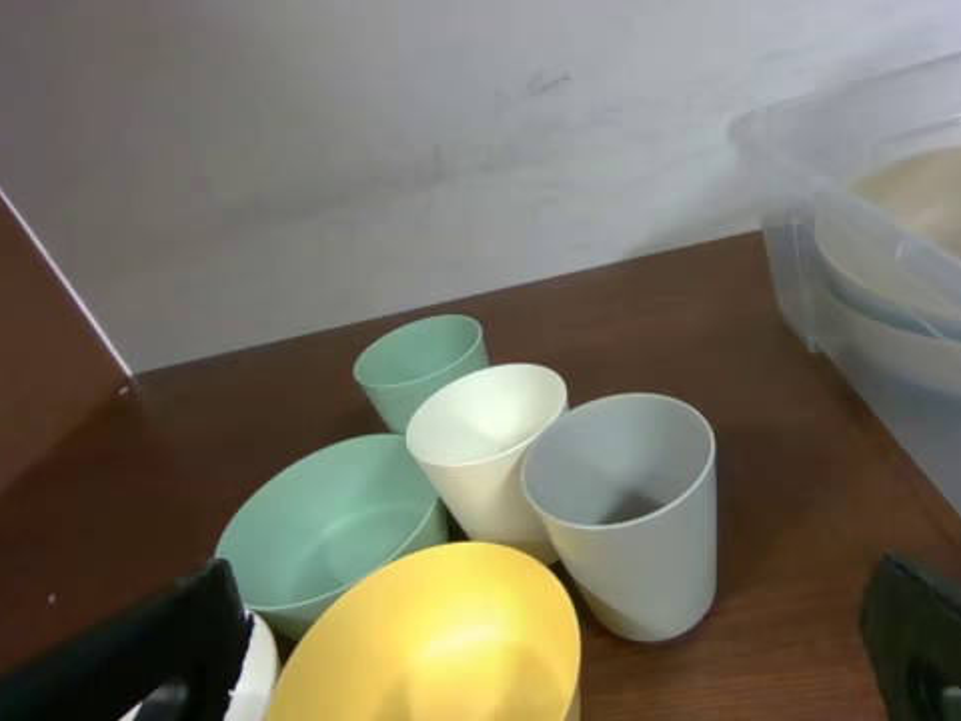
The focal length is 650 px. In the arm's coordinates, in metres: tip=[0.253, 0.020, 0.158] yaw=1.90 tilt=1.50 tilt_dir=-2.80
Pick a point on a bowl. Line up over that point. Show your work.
Bowl: pixel (445, 643)
Where the gripper would land: below the picture
Offset right in the picture ≈ -0.093 m
Offset up in the picture ≈ 0.123 m
Picture right, in the arm's axes = (cos(yaw), sin(yaw)) = (cos(1.90), sin(1.90)) = (-0.323, 0.946)
Picture up, in the arm's axes = (-sin(yaw), cos(yaw)) = (-0.946, -0.323)
Move = offset right × picture right + offset up × picture up = -0.093 × (-0.323, 0.946) + 0.123 × (-0.946, -0.323) = (-0.086, -0.128) m
Target = tip + move = (0.253, 0.020) + (-0.086, -0.128) = (0.167, -0.108) m
Length of the move = √((-0.086)² + (-0.128)²) = 0.154 m
Lined up before moving (within 0.02 m)? 0.154 ≥ 0.02, so no
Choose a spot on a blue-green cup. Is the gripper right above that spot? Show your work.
Blue-green cup: pixel (431, 351)
Where the gripper would land: below the picture
Offset right in the picture ≈ -0.109 m
Offset up in the picture ≈ 0.293 m
Picture right, in the arm's axes = (cos(yaw), sin(yaw)) = (cos(1.90), sin(1.90)) = (-0.323, 0.946)
Picture up, in the arm's axes = (-sin(yaw), cos(yaw)) = (-0.946, -0.323)
Move = offset right × picture right + offset up × picture up = -0.109 × (-0.323, 0.946) + 0.293 × (-0.946, -0.323) = (-0.242, -0.198) m
Target = tip + move = (0.253, 0.020) + (-0.242, -0.198) = (0.011, -0.178) m
Length of the move = √((-0.242)² + (-0.198)²) = 0.313 m
Lined up (within 0.02 m)? 0.313 ≥ 0.02, so no
